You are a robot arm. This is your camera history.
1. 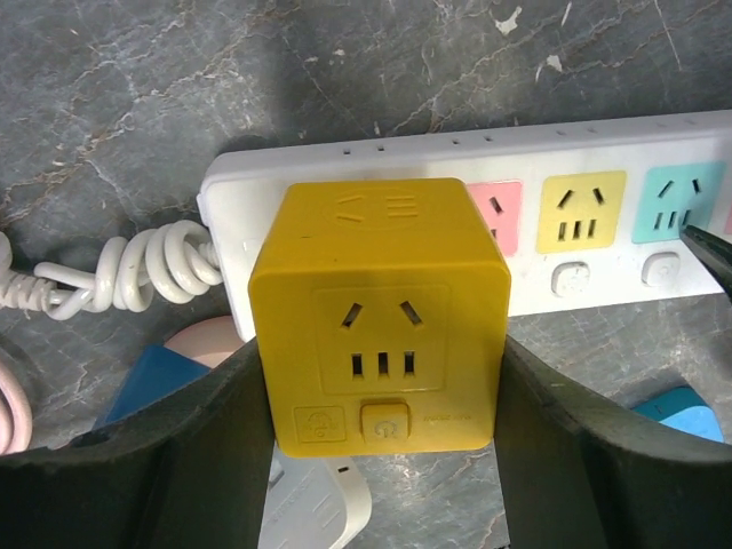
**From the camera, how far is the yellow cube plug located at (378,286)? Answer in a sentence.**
From the lens, the yellow cube plug located at (378,286) is about 4.3 in away.

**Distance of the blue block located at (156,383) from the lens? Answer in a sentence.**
Looking through the camera, the blue block located at (156,383) is about 7.8 in away.

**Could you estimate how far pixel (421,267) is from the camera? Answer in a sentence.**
Relative to the camera, pixel (421,267) sits at a depth of 4.2 in.

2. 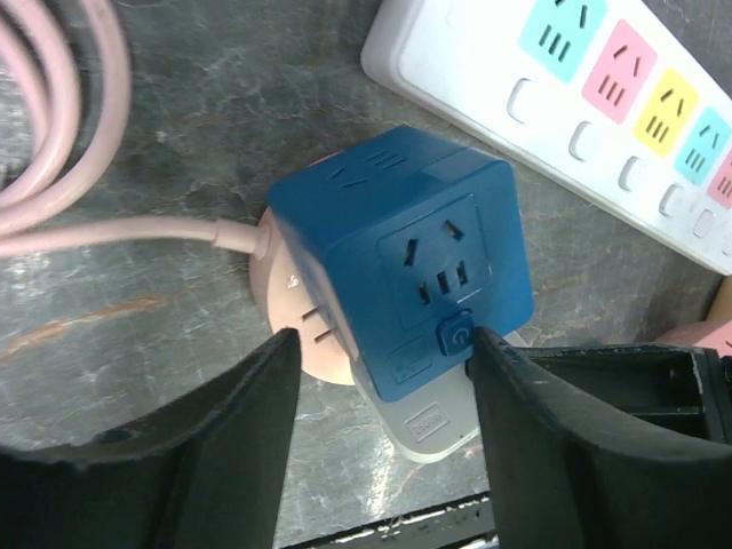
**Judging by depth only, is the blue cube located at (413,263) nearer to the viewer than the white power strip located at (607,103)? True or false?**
True.

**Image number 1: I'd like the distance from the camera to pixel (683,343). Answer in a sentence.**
The range from the camera to pixel (683,343) is 10.8 in.

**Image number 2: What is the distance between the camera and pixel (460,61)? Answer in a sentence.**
Seen from the camera, pixel (460,61) lies at a depth of 6.9 in.

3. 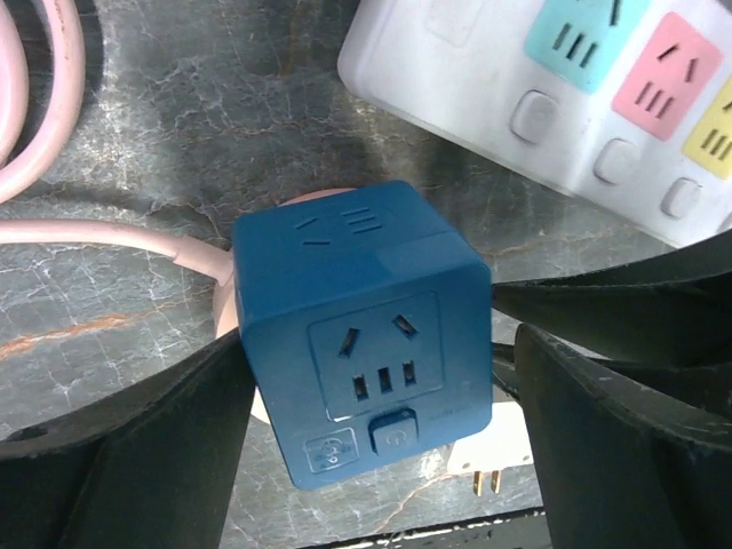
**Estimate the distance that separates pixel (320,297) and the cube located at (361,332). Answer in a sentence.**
The distance of pixel (320,297) from the cube located at (361,332) is about 0.5 in.

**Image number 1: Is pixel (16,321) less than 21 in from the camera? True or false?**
True.

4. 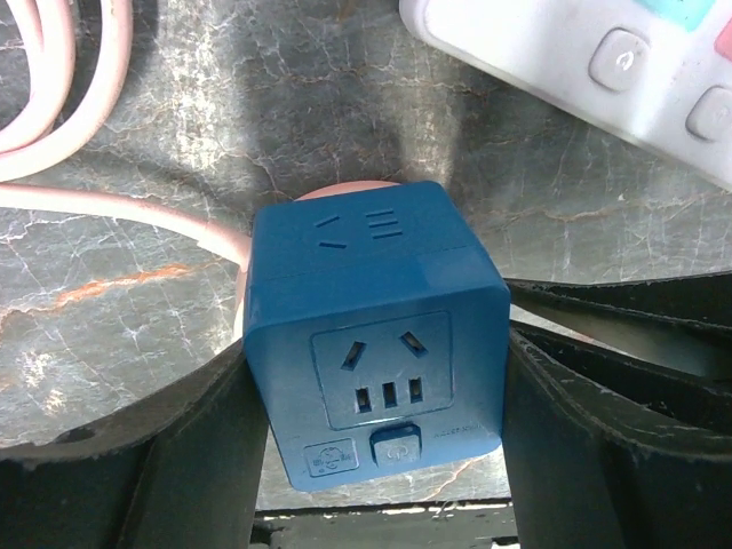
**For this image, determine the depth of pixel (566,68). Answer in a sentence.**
Pixel (566,68) sits 5.5 in from the camera.

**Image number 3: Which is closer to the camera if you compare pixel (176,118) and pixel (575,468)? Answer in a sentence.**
Between pixel (176,118) and pixel (575,468), the one that comes first in depth is pixel (575,468).

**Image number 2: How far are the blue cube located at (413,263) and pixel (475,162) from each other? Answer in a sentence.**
From the blue cube located at (413,263) to pixel (475,162) it is 1.3 in.

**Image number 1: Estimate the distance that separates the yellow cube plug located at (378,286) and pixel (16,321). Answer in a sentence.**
The yellow cube plug located at (378,286) and pixel (16,321) are 8.3 in apart.

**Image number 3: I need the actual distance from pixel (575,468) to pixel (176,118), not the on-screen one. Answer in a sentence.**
distance from pixel (575,468) to pixel (176,118) is roughly 6.0 in

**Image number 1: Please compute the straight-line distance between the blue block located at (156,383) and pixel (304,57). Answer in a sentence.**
A string stretched from the blue block located at (156,383) to pixel (304,57) would measure 5.4 in.

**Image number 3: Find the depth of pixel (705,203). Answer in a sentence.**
From the lens, pixel (705,203) is about 7.9 in away.

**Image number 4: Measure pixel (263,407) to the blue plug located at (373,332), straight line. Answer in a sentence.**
The Euclidean distance from pixel (263,407) to the blue plug located at (373,332) measures 1.6 in.

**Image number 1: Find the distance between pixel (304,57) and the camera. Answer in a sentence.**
Seen from the camera, pixel (304,57) lies at a depth of 7.4 in.

